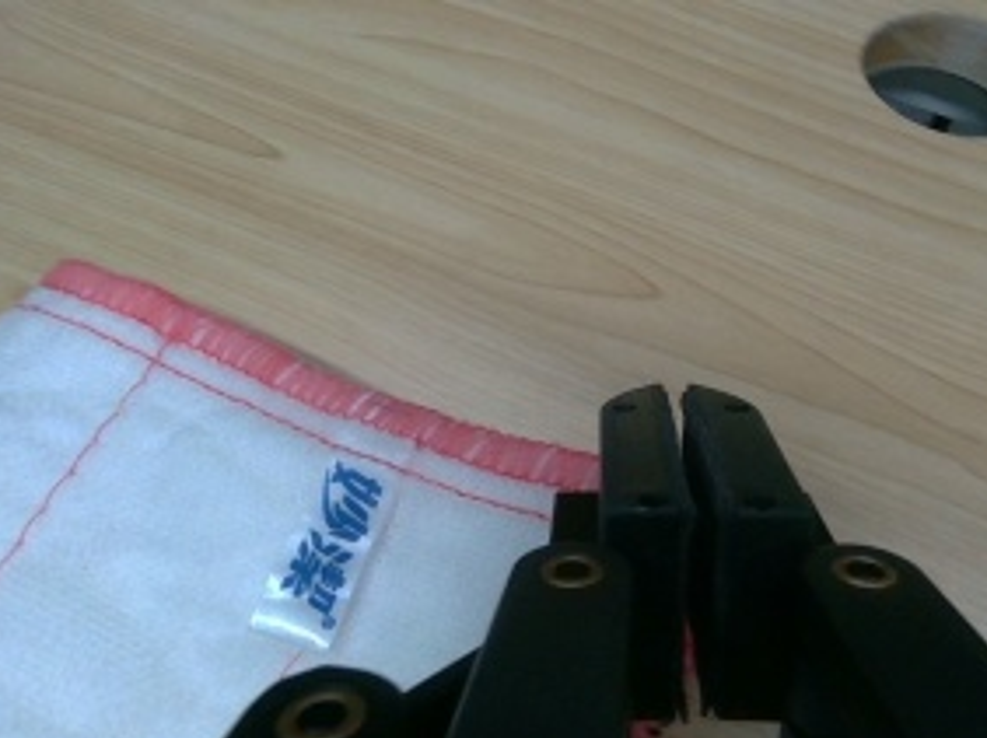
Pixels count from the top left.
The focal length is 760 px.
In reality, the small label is 1.3 cm wide.
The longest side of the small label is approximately 3.3 cm.
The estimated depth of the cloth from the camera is 14.2 cm.
